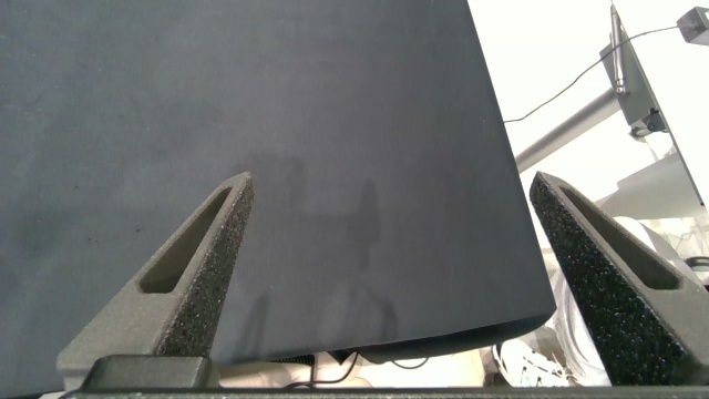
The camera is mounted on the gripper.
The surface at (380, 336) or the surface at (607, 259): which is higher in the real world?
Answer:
The surface at (607, 259).
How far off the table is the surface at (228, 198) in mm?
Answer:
196 millimetres.
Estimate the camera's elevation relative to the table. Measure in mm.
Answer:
302 millimetres.
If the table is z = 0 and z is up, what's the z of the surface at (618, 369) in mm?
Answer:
228 millimetres.
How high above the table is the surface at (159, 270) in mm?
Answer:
209 millimetres.
